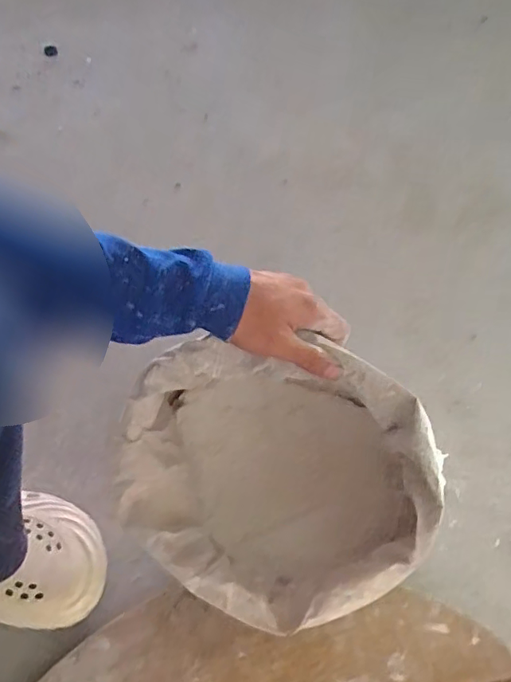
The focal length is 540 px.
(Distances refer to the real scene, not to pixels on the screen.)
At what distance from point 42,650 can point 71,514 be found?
0.116 meters

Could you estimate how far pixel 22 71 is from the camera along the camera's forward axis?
3.819ft

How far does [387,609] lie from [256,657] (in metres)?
0.125

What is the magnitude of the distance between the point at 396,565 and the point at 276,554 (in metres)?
0.146

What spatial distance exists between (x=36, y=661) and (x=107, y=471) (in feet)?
0.629

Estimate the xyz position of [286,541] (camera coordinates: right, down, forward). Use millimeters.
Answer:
(29, 182, 496)

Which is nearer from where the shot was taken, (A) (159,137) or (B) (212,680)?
(B) (212,680)

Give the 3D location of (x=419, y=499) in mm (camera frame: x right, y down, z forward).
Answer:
(114, 111, 379)

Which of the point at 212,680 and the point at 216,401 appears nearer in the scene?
the point at 212,680

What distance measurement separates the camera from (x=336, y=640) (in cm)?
47.7

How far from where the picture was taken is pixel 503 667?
47.2 cm

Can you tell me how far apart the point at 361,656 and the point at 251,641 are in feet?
0.315

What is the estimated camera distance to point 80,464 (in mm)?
618

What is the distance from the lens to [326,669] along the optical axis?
1.522 ft

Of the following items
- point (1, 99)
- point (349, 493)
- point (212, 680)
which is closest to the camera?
point (212, 680)

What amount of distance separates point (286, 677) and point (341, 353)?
0.930 ft

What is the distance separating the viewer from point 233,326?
391mm

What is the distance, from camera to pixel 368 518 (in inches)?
19.56

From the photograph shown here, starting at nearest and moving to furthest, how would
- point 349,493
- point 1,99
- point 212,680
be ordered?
1. point 212,680
2. point 349,493
3. point 1,99

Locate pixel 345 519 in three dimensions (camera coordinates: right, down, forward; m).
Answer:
(0.084, 0.164, 0.504)

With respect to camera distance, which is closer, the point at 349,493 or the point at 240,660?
the point at 240,660

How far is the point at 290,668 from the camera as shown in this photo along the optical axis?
0.465 meters

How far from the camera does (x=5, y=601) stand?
464mm
